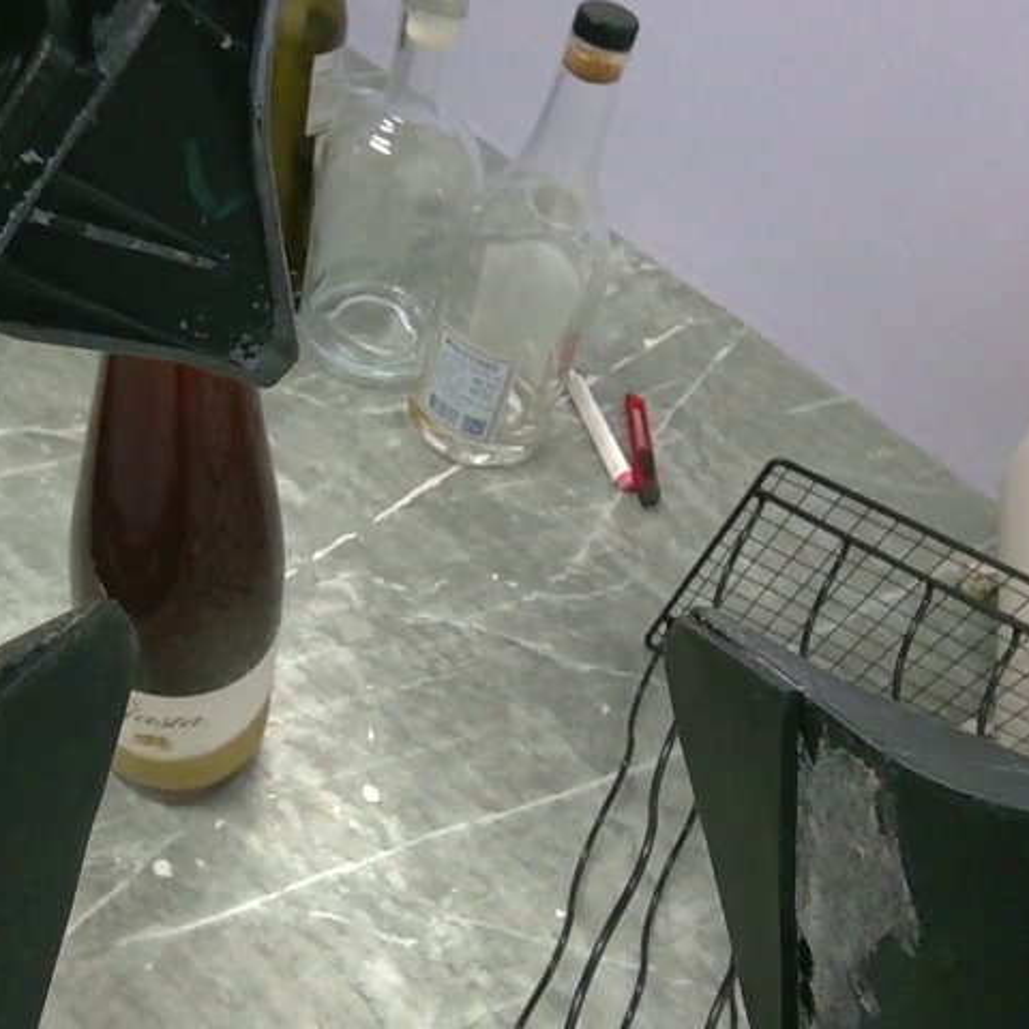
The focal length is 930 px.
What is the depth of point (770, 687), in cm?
10.4
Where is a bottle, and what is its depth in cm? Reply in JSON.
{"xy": [179, 560], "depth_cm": 28.4}
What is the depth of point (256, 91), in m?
0.156
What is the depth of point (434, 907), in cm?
39.7
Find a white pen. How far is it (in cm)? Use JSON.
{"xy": [601, 431], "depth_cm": 59.7}
